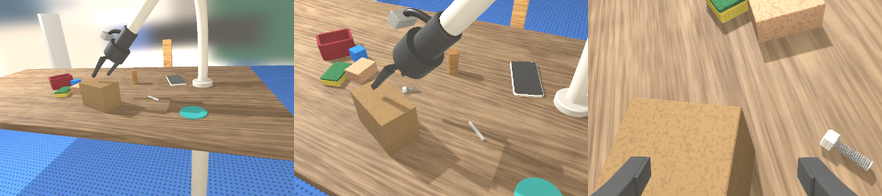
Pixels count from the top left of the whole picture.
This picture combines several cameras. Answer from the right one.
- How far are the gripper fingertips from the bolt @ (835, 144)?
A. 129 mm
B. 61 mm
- A. 129 mm
